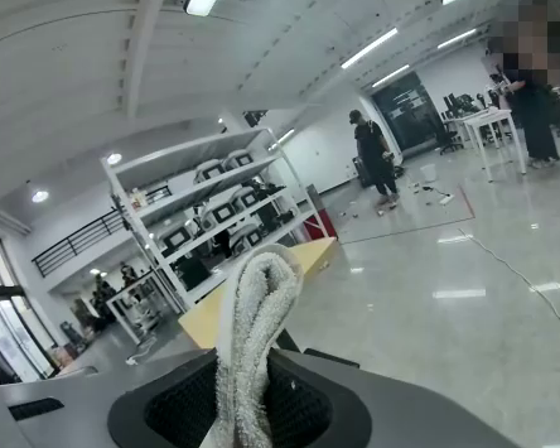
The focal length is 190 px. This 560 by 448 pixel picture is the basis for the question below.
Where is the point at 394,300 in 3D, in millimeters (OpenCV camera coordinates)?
(821, 504, 1211)

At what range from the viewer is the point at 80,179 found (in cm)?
388.7

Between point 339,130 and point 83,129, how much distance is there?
5.522m

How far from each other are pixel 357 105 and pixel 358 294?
204.99 inches

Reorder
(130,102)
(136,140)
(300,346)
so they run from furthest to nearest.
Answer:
1. (136,140)
2. (130,102)
3. (300,346)

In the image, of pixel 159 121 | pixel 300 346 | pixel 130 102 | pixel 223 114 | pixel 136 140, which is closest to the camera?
pixel 300 346

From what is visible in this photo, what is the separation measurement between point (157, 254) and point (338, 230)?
2.701 metres

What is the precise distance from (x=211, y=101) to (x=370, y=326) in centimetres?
328.9

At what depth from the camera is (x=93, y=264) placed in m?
4.639

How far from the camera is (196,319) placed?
0.658 meters

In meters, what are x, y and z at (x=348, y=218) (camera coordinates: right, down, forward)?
(1.230, -0.108, 3.448)

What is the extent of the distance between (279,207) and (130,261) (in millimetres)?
6142

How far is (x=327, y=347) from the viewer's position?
1090 mm

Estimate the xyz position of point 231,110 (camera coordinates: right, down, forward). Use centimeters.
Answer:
(-69.3, -180.8, 279.5)

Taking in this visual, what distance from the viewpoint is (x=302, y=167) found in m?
6.049

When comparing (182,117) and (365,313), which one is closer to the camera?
(365,313)

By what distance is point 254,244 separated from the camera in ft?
6.504

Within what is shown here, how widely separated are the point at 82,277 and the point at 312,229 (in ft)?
24.659

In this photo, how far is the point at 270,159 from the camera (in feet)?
7.450

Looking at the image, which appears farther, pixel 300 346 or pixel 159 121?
pixel 159 121

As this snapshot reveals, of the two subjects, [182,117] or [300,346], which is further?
[182,117]

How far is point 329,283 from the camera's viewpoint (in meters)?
1.831

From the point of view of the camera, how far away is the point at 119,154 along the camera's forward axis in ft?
13.955
